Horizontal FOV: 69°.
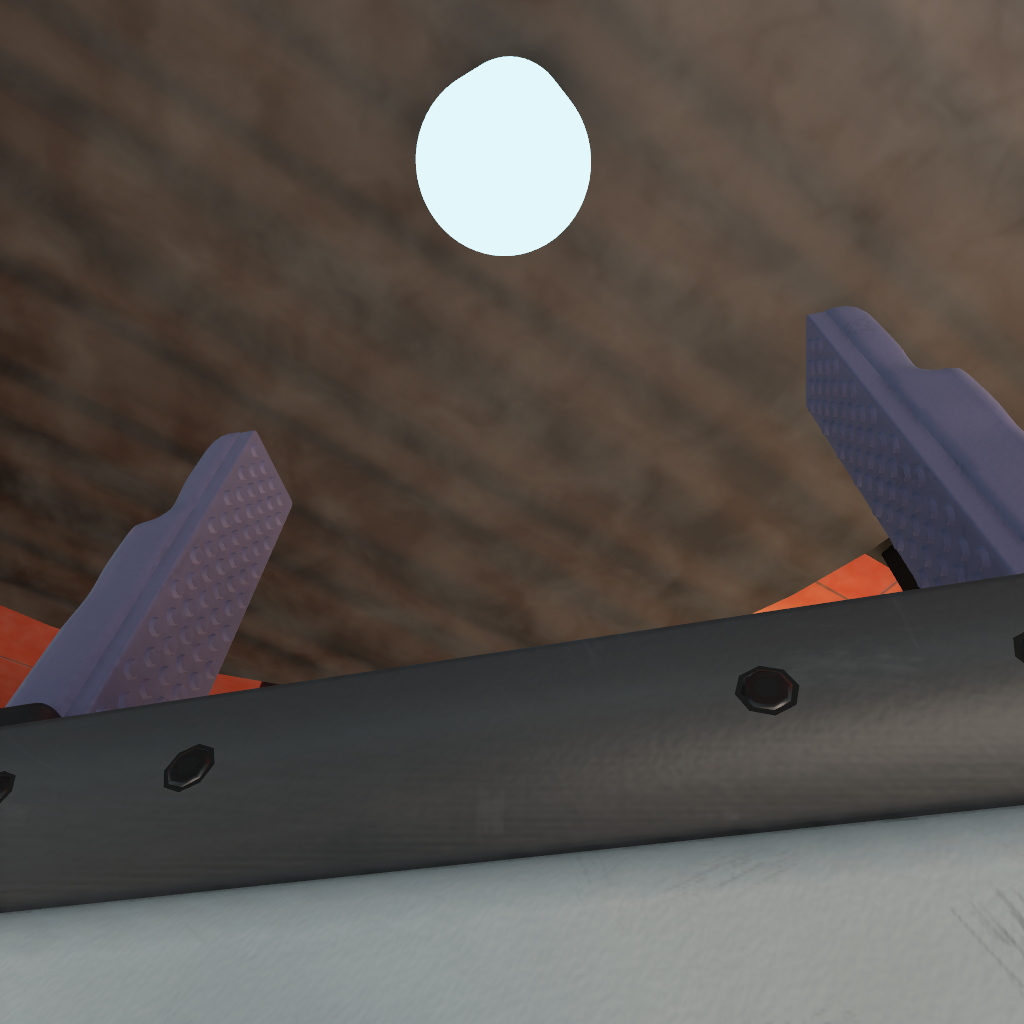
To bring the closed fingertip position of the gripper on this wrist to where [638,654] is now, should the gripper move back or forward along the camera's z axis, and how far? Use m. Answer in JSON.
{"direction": "back", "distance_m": 0.087}

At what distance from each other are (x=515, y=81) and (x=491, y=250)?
104 millimetres

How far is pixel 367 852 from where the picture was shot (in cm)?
5.5

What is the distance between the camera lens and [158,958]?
0.169ft

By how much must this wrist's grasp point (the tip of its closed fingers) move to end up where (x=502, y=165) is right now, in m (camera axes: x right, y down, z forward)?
(-0.007, -0.151, 0.210)

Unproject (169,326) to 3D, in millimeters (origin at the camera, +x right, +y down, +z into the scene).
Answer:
(-197, -107, 425)

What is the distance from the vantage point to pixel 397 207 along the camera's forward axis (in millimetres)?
383

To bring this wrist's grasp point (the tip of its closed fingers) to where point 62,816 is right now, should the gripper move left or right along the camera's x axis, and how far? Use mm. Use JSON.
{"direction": "left", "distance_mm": 42}

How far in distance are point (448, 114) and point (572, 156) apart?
0.06 meters

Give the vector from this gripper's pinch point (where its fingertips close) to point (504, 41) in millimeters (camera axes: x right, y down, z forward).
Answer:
(-6, -197, 187)

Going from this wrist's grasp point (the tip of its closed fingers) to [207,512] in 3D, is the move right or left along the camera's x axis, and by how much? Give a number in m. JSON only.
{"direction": "left", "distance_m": 0.057}

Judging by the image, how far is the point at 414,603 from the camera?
549 mm

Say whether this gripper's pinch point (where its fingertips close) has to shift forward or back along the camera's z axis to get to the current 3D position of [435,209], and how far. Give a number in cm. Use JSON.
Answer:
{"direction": "forward", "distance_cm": 13.7}

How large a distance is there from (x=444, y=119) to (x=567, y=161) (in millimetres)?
56

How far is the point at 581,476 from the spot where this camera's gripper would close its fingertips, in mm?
330

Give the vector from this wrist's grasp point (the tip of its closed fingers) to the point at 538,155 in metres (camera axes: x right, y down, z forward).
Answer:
(0.010, -0.154, 0.207)

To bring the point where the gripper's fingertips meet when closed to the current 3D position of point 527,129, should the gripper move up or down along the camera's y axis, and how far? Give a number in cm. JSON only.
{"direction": "up", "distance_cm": 16.3}

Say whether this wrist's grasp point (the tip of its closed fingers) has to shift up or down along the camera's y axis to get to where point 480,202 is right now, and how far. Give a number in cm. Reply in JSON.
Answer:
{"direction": "up", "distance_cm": 12.2}

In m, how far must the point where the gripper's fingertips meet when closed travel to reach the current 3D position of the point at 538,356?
0.29

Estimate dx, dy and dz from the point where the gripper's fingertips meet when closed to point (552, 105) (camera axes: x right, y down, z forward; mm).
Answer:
(16, -171, 194)
